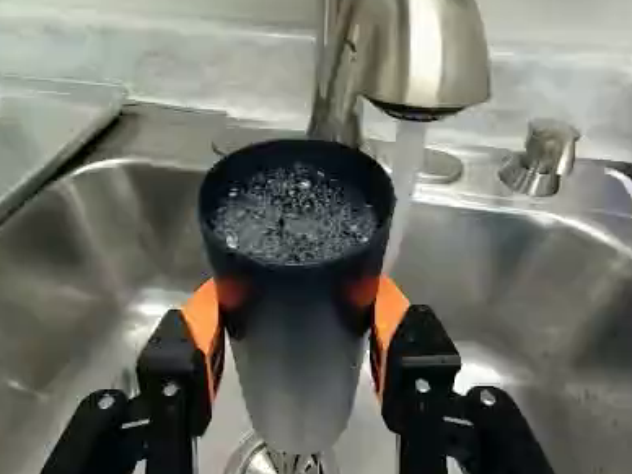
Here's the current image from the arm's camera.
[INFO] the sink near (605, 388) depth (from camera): 34.3 centimetres
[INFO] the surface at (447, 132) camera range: 44.9 centimetres
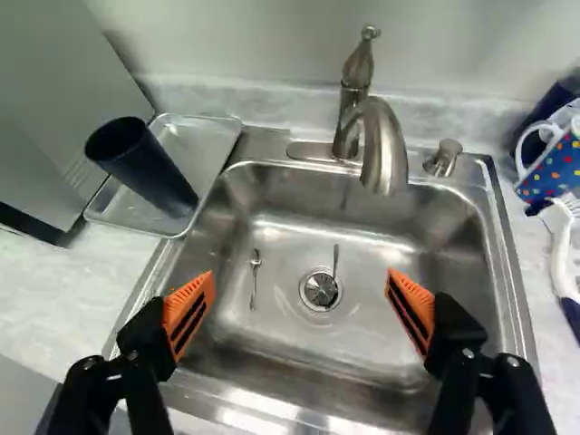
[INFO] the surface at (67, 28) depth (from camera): 33.2 centimetres
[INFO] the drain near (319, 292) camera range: 57.0 centimetres
